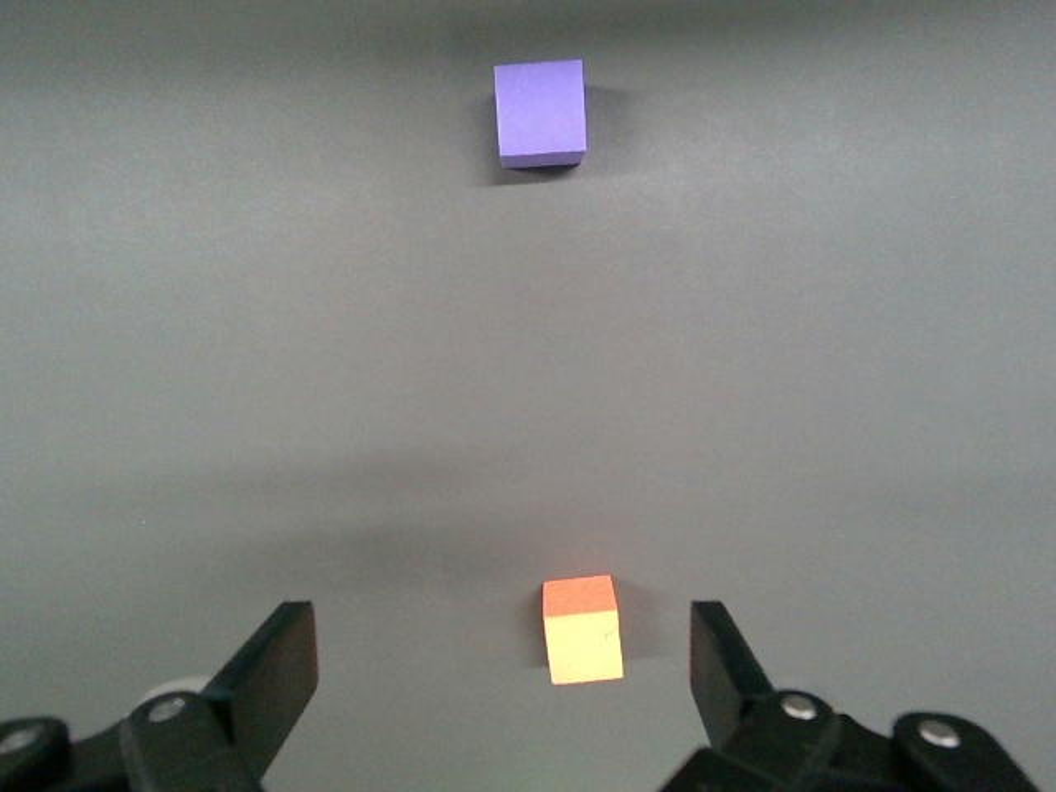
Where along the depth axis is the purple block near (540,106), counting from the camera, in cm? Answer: 43.7 cm
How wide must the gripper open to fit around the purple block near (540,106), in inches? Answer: 2.4 in
